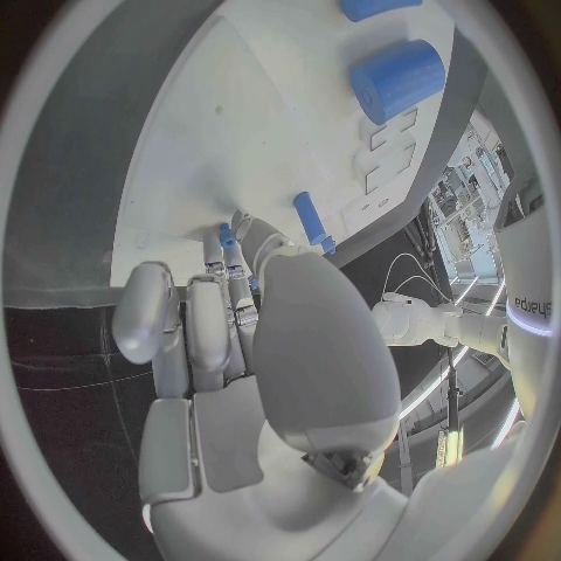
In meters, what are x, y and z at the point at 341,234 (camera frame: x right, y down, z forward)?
(0.133, -0.072, 0.294)

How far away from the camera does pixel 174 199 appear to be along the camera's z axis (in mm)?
93

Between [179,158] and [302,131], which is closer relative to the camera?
[179,158]

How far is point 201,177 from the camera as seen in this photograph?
9.1 cm

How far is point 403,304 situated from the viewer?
323mm

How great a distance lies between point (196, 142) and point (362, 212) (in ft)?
0.856

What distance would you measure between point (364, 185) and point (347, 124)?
0.067 meters

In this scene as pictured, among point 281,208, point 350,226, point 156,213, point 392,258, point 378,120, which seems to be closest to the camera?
point 378,120

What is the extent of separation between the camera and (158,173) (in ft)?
0.236

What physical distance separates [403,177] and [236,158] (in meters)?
0.261

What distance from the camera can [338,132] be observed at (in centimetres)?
10.0

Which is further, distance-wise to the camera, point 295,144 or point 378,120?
point 295,144

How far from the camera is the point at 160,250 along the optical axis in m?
0.140

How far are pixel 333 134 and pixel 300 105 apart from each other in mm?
40

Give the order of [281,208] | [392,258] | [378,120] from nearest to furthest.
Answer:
[378,120], [281,208], [392,258]

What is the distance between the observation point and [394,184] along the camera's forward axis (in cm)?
19.4

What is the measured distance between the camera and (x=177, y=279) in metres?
0.202

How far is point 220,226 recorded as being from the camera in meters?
0.136

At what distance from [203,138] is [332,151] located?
0.104 meters

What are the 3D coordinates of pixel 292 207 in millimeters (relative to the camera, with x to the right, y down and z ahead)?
(19, -63, 166)

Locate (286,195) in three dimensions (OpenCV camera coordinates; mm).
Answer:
(12, -65, 146)

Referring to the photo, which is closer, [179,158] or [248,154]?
[179,158]

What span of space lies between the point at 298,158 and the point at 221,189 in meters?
0.064
